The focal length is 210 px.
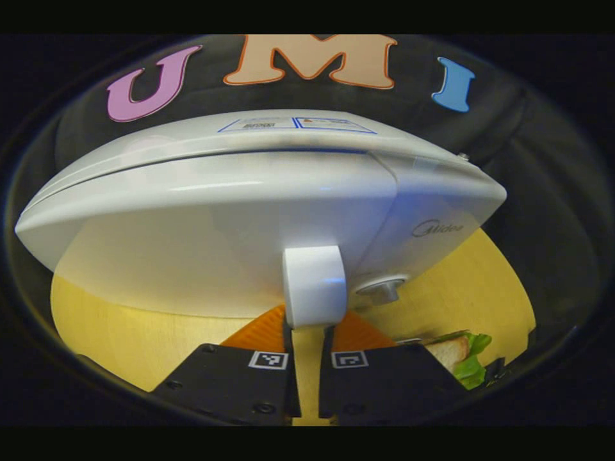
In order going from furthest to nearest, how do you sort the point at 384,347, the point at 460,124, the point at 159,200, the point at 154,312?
the point at 460,124 > the point at 154,312 > the point at 384,347 > the point at 159,200

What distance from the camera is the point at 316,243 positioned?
0.280 ft

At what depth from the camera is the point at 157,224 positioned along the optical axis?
64 mm

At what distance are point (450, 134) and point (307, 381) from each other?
0.650m

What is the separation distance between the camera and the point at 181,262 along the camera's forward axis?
8.8 centimetres

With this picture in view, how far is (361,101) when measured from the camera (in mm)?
380

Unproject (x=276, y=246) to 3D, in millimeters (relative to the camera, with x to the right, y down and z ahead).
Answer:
(-13, 8, 84)

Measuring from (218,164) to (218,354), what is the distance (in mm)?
86

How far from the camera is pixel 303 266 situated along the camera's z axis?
81 mm

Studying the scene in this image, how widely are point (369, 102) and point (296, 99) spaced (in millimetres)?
173

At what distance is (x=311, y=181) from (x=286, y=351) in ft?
0.267

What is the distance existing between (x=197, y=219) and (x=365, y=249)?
0.075 meters

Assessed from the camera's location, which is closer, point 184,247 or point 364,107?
point 184,247

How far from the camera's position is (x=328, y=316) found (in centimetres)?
8.0

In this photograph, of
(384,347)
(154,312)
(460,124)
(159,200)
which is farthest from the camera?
(460,124)

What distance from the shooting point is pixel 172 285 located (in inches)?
4.41

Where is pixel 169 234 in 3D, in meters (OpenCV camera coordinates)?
(-0.056, 0.001, 0.069)

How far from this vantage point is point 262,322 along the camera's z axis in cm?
10.5

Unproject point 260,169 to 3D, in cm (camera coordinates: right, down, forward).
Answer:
(-1.6, -2.3, 6.5)

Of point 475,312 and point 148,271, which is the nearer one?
point 148,271

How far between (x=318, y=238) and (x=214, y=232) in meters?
0.041

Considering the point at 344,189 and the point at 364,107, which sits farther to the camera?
the point at 364,107

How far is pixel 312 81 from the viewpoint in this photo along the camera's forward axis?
1.046 ft
